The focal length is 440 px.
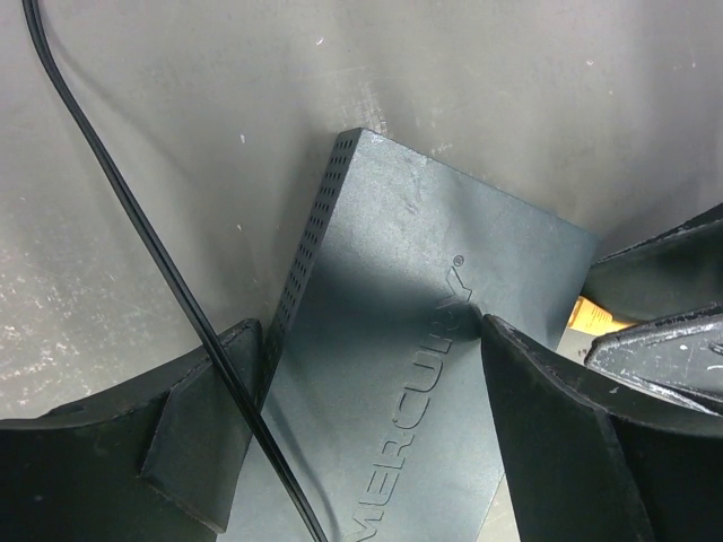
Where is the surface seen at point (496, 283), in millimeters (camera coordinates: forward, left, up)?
(146, -43, -4)

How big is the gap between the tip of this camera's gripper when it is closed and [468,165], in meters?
0.070

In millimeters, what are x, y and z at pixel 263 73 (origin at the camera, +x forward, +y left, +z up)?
(134, 32, 60)

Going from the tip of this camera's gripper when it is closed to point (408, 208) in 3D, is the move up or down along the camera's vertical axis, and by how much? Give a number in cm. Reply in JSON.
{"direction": "up", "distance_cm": 3.8}

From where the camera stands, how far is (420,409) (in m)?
0.149

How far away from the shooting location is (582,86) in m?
0.170

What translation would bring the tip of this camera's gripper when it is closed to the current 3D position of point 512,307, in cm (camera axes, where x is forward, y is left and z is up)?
(0.2, -4.9, 0.7)

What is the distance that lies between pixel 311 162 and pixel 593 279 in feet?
0.400

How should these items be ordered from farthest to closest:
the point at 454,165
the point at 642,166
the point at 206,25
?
the point at 642,166 → the point at 454,165 → the point at 206,25

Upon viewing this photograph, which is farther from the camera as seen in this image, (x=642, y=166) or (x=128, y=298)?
(x=642, y=166)

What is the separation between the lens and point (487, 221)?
0.457ft

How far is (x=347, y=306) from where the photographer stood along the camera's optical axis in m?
0.131

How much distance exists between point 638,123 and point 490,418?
0.448ft

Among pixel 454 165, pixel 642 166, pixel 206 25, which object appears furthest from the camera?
pixel 642 166

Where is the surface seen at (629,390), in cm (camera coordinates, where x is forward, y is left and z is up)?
(8.5, -5.1, -2.3)

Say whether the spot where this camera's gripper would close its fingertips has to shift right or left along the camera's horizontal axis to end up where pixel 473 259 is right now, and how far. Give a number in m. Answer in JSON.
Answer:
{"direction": "right", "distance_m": 0.033}

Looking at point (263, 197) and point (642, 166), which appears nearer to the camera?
point (263, 197)

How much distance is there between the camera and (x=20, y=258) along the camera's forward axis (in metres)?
0.125

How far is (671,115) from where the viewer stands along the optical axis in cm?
18.8

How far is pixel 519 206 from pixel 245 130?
0.090m

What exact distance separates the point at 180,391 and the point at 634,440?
0.258ft

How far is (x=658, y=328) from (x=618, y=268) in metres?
0.040

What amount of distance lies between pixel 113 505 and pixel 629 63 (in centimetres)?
21.6

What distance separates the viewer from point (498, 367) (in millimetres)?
125

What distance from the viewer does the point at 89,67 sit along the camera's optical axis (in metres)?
0.120

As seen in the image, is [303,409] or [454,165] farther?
[454,165]

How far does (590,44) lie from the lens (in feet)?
0.549
